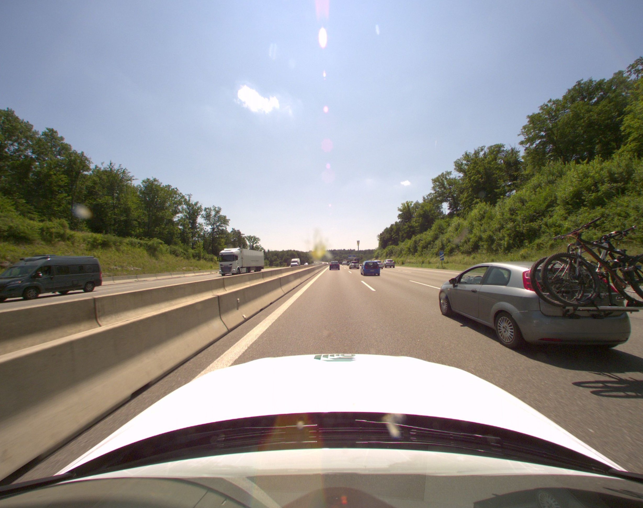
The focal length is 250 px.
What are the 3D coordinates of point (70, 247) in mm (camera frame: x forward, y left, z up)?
(35648, 33703, 876)

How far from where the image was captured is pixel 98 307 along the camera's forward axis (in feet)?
17.8

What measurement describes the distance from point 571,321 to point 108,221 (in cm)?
7275

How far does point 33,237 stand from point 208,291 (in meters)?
37.3

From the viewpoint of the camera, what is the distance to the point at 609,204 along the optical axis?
71.0 ft

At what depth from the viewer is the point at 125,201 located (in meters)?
62.0

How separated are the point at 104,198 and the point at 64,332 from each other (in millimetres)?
63559

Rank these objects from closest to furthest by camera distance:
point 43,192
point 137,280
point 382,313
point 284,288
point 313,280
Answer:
point 382,313
point 284,288
point 313,280
point 137,280
point 43,192

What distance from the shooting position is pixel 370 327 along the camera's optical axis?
5654 millimetres

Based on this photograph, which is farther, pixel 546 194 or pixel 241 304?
pixel 546 194

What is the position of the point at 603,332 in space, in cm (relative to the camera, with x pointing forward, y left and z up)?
(273, -319, -87)

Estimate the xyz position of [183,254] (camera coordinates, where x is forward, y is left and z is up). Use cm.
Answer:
(5767, 3061, -16)

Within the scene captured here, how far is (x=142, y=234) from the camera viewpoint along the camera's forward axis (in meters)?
60.8

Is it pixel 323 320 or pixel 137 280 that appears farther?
pixel 137 280

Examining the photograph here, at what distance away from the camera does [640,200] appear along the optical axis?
1791cm

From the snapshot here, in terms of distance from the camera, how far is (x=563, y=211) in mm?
26181

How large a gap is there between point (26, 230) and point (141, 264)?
1372cm

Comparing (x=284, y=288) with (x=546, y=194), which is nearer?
(x=284, y=288)

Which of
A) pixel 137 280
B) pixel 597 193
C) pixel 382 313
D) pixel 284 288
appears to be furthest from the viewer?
pixel 137 280

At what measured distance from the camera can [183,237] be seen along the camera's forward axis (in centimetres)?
7738

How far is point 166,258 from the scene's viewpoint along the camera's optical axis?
171ft

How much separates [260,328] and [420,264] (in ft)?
181

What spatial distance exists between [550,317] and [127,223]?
7652 centimetres
